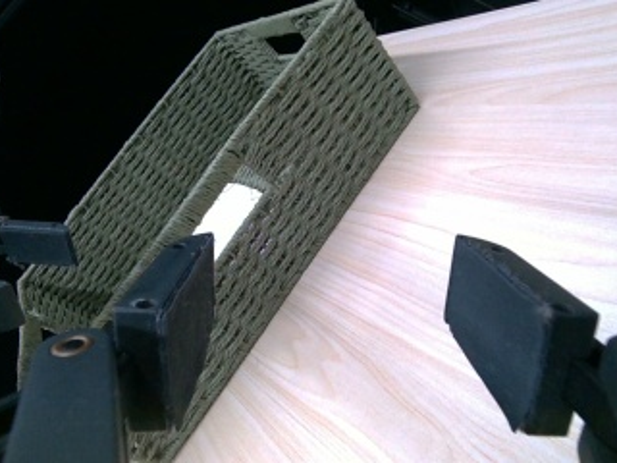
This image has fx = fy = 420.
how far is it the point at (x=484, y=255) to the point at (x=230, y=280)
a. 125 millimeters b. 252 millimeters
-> b. 252 millimeters
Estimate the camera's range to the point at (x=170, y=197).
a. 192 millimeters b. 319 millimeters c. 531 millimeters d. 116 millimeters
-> c. 531 millimeters
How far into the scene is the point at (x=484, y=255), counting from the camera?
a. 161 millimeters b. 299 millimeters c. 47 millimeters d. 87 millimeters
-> d. 87 millimeters
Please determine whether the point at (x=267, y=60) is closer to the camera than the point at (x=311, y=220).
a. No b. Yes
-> a. No
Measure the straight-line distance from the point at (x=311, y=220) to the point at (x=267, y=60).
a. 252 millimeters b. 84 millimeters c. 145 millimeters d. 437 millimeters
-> a. 252 millimeters
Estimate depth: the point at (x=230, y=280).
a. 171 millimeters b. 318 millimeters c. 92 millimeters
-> b. 318 millimeters
